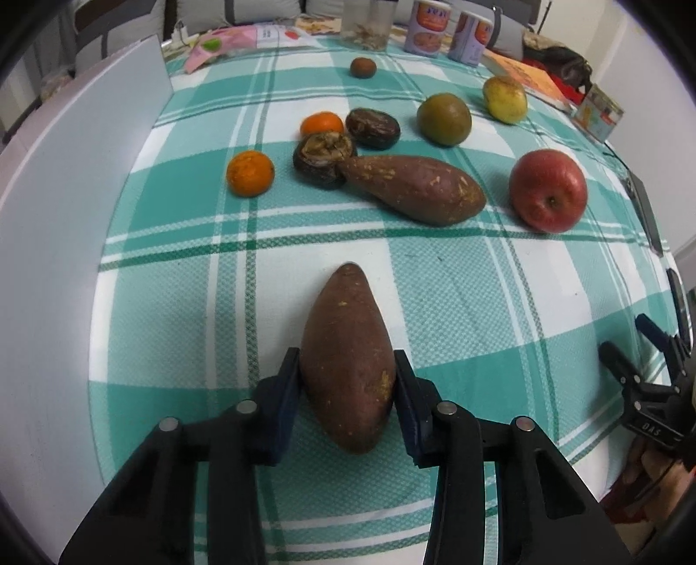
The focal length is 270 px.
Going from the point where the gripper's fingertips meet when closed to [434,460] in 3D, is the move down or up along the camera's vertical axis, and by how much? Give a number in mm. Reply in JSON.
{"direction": "down", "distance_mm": 18}

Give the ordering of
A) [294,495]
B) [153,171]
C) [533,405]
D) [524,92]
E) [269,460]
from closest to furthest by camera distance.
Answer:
[269,460] < [294,495] < [533,405] < [153,171] < [524,92]

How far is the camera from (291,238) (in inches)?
5.99

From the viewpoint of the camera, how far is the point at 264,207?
0.16 meters

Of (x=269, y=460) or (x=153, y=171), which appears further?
(x=153, y=171)

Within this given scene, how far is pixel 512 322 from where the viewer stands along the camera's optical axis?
141 millimetres

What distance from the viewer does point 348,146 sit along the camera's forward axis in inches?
6.07

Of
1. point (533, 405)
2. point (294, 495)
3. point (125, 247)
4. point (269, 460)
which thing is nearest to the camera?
point (269, 460)

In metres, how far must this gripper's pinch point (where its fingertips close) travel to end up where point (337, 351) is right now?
0.03

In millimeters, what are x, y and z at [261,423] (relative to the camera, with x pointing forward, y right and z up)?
(73, -26, -42)

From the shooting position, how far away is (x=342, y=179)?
16.3cm

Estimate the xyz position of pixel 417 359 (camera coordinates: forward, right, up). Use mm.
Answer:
(130, 37, -37)

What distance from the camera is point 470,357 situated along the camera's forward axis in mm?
132

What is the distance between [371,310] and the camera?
115 mm

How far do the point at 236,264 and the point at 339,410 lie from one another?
0.10 meters

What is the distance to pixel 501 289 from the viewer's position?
15.0 cm

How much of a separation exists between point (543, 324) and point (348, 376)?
0.460 feet

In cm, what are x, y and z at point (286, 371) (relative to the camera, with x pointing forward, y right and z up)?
(10.0, -2.2, -3.3)

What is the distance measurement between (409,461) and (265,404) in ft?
0.26

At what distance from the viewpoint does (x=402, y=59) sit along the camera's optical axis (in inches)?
11.78

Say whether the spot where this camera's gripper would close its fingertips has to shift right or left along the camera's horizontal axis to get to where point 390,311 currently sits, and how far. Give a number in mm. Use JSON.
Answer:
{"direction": "right", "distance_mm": 24}

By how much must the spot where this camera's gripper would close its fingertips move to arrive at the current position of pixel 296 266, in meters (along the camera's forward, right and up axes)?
(0.015, -0.026, 0.046)

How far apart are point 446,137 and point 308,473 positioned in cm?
25.0

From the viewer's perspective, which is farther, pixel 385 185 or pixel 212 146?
pixel 212 146

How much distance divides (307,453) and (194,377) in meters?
0.07

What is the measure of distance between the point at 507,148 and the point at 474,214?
155mm

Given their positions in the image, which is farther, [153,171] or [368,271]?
[153,171]
